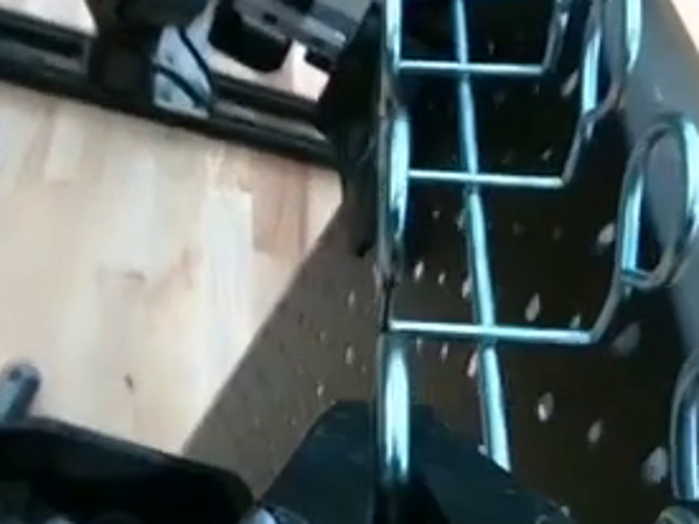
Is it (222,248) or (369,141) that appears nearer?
(369,141)

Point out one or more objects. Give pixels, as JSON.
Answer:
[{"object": "rings", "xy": [677, 204]}]

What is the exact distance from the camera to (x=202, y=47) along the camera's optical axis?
776 millimetres

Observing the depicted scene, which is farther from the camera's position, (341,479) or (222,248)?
(222,248)

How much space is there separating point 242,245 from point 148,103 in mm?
159

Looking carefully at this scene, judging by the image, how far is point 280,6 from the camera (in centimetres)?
33.0

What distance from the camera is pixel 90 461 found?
31.5cm

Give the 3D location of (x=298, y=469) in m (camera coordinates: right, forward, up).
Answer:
(-0.005, 0.082, -0.021)

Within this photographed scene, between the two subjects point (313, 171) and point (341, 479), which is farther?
point (313, 171)

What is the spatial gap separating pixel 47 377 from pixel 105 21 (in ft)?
0.974

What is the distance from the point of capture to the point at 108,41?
68.5 centimetres

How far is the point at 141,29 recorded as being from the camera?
2.211 feet

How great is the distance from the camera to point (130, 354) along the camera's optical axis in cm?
58.6

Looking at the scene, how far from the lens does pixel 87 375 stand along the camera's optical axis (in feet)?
1.840

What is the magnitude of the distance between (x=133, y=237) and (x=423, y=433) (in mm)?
589

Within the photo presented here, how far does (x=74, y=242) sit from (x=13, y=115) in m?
0.141

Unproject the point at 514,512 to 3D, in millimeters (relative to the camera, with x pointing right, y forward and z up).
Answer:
(15, 74, -23)

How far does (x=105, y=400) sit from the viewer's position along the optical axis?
0.554 metres
